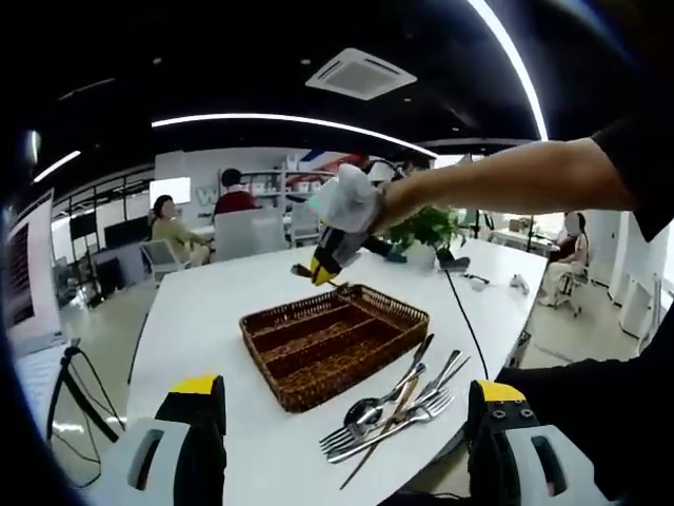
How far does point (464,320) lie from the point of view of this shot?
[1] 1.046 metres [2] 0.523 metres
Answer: [2] 0.523 metres
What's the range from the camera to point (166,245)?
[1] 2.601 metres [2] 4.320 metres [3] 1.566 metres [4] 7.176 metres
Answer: [3] 1.566 metres
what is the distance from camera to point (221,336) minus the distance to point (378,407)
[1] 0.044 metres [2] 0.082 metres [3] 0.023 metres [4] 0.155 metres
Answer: [4] 0.155 metres
